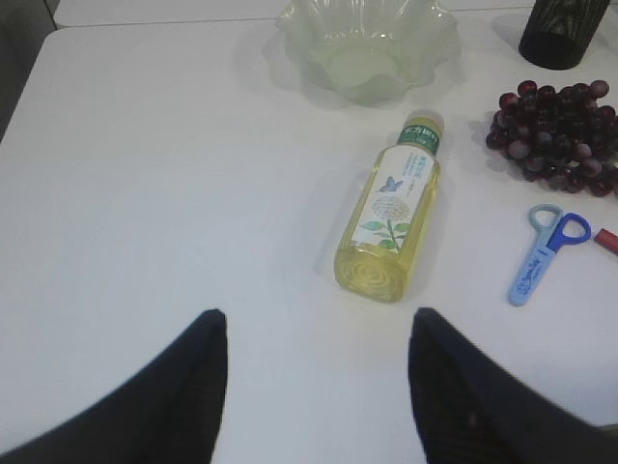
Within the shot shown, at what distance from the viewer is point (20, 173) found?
47.6 centimetres

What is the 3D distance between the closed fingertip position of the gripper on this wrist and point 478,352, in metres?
0.040

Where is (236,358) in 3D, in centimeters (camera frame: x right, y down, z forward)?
(-5.6, 10.7, 36.0)

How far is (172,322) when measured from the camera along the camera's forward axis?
1.238 ft

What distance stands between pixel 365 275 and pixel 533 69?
0.409m

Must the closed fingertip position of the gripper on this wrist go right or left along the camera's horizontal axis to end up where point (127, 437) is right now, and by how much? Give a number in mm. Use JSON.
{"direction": "left", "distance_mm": 28}

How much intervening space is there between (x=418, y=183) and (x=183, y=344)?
1.068 ft

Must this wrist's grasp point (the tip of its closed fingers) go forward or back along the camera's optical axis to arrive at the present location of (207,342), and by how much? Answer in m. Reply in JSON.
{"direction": "back", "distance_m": 0.021}

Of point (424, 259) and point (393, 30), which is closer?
point (424, 259)

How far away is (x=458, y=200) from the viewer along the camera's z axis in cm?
46.4

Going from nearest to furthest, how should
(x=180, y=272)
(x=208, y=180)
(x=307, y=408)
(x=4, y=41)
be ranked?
(x=307, y=408), (x=180, y=272), (x=208, y=180), (x=4, y=41)

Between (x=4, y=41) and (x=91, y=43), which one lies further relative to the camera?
(x=4, y=41)

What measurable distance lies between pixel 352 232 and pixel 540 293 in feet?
0.563

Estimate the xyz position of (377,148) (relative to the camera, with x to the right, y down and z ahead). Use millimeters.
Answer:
(72, -73, 509)

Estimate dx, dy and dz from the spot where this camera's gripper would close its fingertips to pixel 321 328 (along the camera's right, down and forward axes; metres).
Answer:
(0.007, 0.057, 0.256)

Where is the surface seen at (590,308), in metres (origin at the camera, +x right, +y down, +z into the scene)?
(0.229, 0.076, 0.392)

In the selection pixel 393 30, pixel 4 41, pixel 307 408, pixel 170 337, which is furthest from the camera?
pixel 4 41

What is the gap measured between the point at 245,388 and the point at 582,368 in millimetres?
252

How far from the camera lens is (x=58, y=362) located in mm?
355

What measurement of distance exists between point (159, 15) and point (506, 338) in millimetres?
604

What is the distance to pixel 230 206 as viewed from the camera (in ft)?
1.488

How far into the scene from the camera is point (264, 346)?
0.366m

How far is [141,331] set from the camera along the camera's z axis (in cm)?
37.2

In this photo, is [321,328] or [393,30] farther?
[393,30]

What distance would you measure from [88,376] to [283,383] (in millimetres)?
142

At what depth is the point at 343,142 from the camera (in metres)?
0.514

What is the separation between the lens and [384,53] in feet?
2.033
